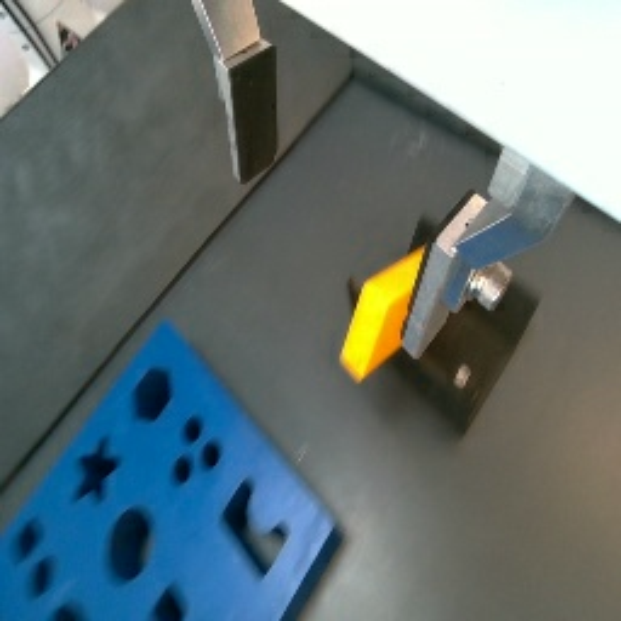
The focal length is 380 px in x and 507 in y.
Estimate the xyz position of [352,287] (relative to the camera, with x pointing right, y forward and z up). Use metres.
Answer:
(0.042, 0.323, 0.016)

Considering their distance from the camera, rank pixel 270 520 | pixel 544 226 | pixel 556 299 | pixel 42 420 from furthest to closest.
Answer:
pixel 42 420 → pixel 556 299 → pixel 270 520 → pixel 544 226

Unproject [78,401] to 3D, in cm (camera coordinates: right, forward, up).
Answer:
(-26.1, 43.8, -7.7)

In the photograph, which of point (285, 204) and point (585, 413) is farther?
point (285, 204)

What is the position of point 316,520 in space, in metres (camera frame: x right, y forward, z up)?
(0.010, 0.281, -0.116)

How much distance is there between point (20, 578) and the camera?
0.320m

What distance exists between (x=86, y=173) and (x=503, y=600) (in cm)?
49.9

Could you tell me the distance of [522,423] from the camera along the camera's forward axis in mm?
317

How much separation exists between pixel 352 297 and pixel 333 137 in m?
0.235

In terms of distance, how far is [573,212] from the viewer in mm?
377

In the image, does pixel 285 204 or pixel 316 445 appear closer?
pixel 316 445

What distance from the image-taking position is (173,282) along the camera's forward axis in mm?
466

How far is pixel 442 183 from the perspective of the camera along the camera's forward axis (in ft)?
1.405

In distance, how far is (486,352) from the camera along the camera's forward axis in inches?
13.34

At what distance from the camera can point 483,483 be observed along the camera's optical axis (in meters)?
0.308

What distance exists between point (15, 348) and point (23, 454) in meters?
0.091

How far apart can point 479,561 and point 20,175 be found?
0.516 meters

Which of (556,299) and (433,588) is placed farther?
(556,299)

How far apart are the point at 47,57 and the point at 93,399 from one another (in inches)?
15.41

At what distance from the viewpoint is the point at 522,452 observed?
30.9 cm

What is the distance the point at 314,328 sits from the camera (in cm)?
39.9

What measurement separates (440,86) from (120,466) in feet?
1.151

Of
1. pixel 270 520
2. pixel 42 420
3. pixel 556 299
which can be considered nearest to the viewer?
pixel 270 520
